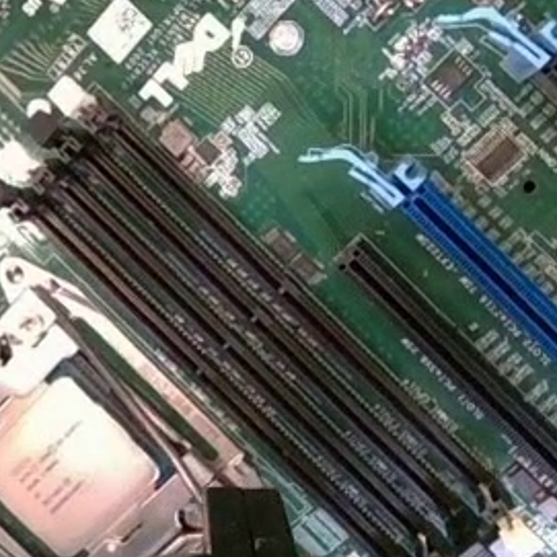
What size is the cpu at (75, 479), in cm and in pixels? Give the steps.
Actual span ≈ 4.0 cm
Endpoints: (17, 418), (116, 522)
Span in the image = √((116 − 17)² + (522 − 418)²) = 144 px
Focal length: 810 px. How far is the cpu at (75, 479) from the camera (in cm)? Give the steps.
Depth = focal length × actual span ÷ span in the image = 810 × 4.0 ÷ 144 = 22.5 cm
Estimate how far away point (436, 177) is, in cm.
19.3
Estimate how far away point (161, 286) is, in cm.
20.9
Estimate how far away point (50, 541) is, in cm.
22.8
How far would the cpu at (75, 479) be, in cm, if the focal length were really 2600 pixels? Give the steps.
Depth = focal length × actual span ÷ span in the image = 2600 × 4.0 ÷ 144 = 72.2 cm
